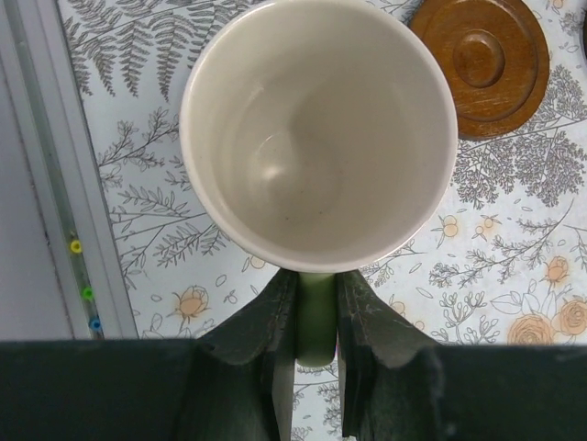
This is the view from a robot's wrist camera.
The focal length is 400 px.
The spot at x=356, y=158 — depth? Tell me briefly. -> 150 millimeters.
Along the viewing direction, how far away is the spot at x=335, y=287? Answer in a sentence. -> Its depth is about 122 millimeters.
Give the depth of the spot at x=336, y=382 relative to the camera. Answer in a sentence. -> I'd say 258 millimeters.
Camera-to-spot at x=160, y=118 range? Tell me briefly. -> 248 millimeters, roughly.
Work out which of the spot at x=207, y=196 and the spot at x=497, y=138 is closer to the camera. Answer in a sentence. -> The spot at x=207, y=196 is nearer the lens.
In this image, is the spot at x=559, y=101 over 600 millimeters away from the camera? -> nope
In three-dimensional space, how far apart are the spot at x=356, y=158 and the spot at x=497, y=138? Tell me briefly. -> roughly 177 millimeters
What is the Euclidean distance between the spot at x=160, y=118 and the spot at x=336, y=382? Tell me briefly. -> About 202 millimeters, straight-line.
